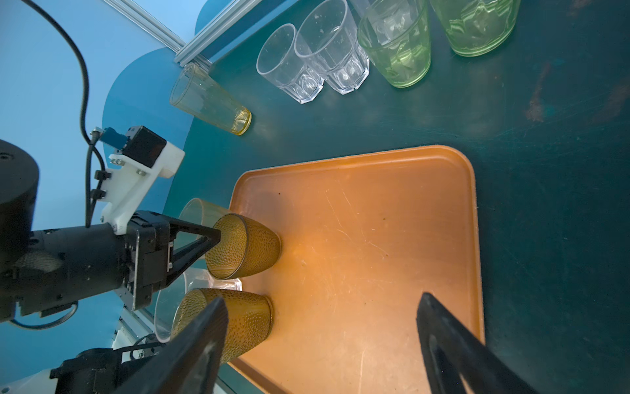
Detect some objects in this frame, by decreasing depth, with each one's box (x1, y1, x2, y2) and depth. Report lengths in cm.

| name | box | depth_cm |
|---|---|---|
| clear plastic cup | [170, 63, 252, 135] | 39.9 |
| clear plastic cup | [256, 23, 324, 104] | 32.7 |
| clear plastic cup | [295, 0, 369, 95] | 27.2 |
| orange tray | [230, 146, 484, 394] | 25.5 |

